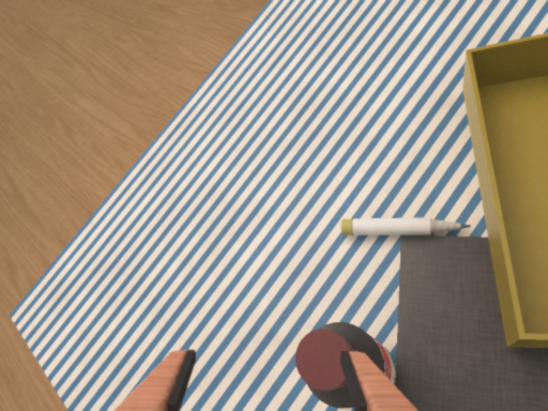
The direct distance between the spot at pixel (117, 153) and the bottle at (325, 361) works out to 170 cm.
The distance between the camera and the marker at (397, 226) comes out to 36 cm.
A string stretched from the marker at (397, 226) to the spot at pixel (42, 69) would measure 247 cm.
Given the bottle at (325, 361) and the spot at pixel (17, 226), the farther one from the lens is the spot at pixel (17, 226).
Of the spot at pixel (108, 28) and the spot at pixel (495, 366), the lower depth value goes to the spot at pixel (495, 366).
As far as I can tell, the spot at pixel (223, 257) is 43 cm from the camera.
Looking through the camera, the spot at pixel (117, 153) is about 173 cm away.
From the viewpoint of this photo, the spot at pixel (42, 69) is 223 cm away.
